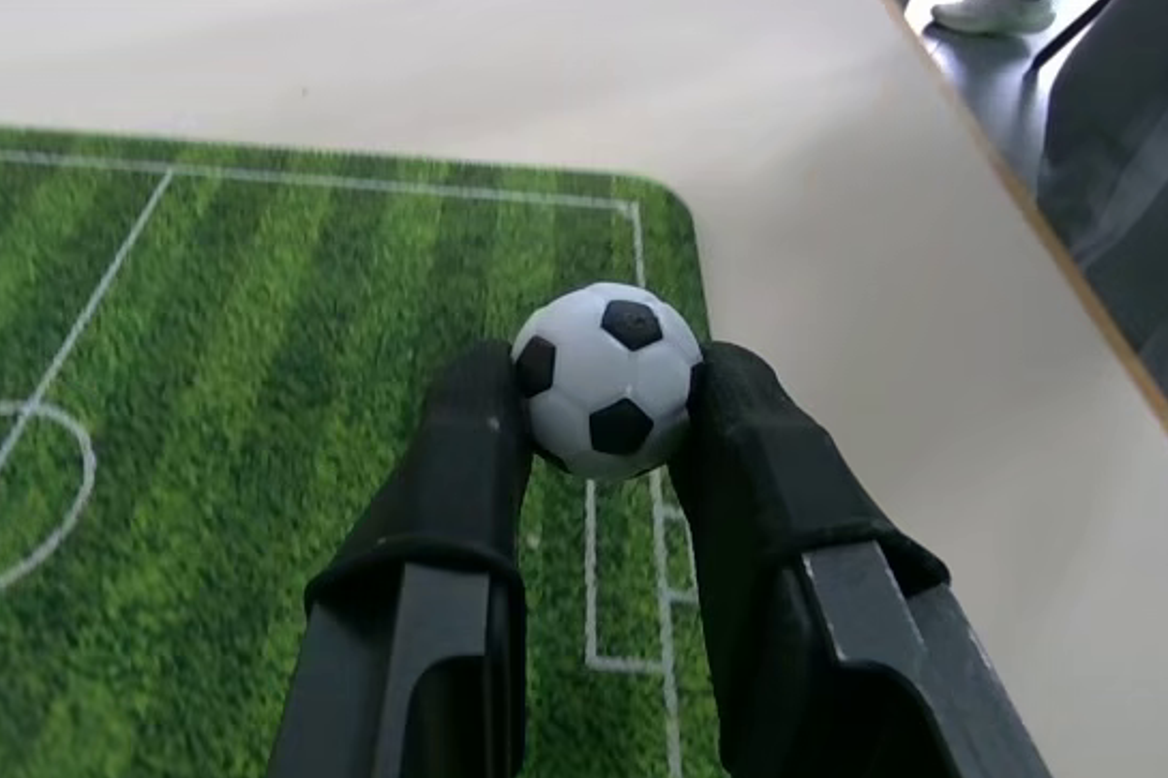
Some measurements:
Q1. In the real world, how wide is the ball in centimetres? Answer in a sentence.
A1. From the image, the width of the ball is estimated at 2.0cm.

